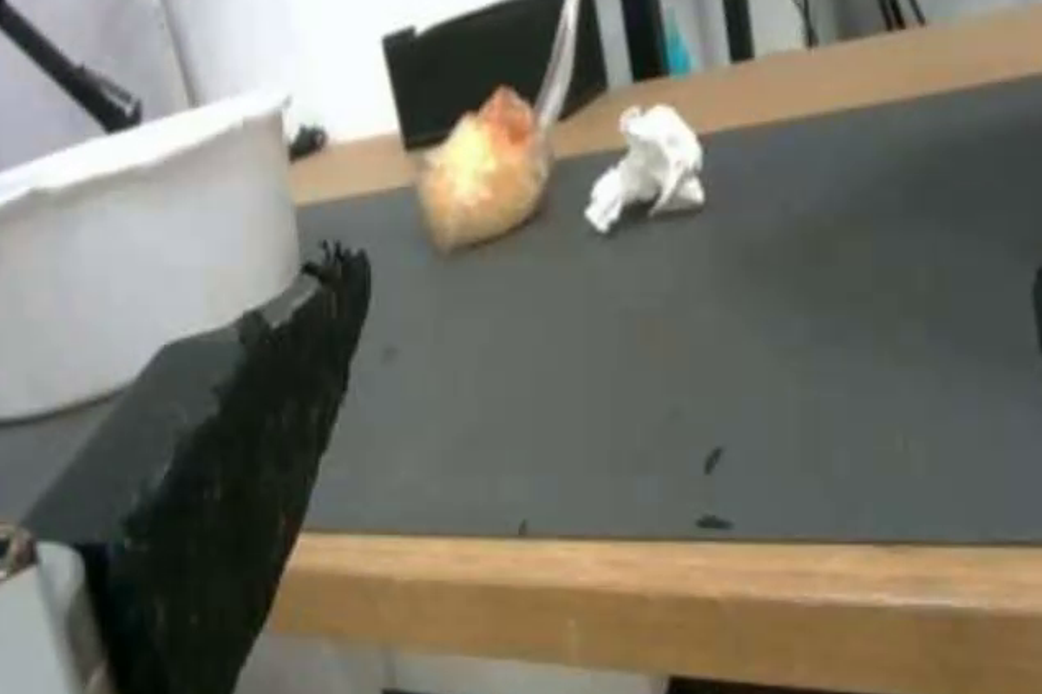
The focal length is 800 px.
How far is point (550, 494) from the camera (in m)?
0.27
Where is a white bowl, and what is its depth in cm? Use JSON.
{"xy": [48, 273], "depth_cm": 40.6}
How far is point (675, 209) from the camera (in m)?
0.47
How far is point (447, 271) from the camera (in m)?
0.49
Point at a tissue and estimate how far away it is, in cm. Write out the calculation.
Pixel: (662, 169)
Edges: (607, 169), (701, 166)
Size in the image = √((701 - 607)² + (169 - 166)²) = 94 px
True size ≈ 5.8 cm
Depth = focal length · true size / size in the image = 800 · 5.8 / 94 = 49.4 cm
